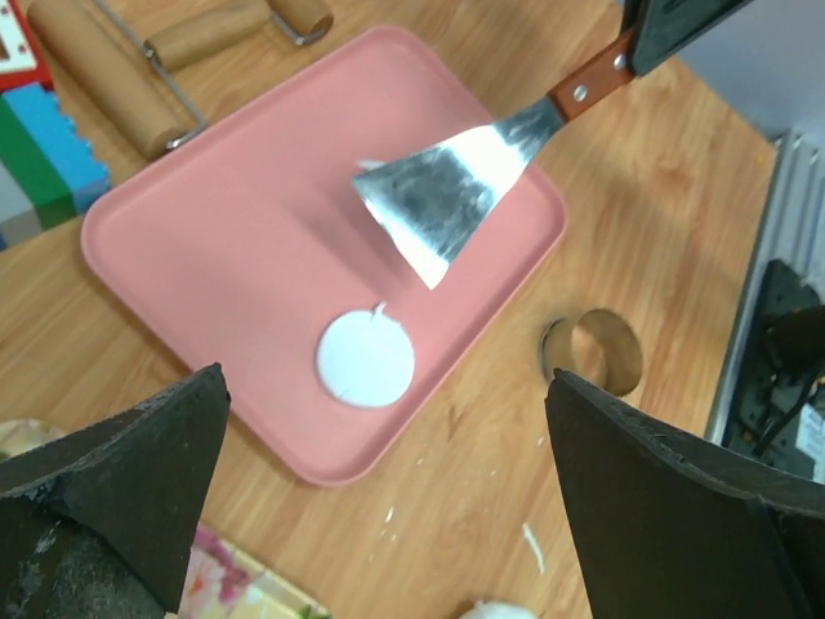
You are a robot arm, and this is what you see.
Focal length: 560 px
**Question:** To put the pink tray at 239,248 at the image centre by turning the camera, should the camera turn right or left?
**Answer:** left

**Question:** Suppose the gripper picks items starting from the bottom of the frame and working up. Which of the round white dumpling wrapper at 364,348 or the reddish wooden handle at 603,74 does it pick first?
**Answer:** the round white dumpling wrapper

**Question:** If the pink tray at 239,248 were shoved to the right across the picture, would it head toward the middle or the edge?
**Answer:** the middle

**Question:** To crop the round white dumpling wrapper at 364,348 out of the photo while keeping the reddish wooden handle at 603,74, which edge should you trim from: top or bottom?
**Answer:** bottom

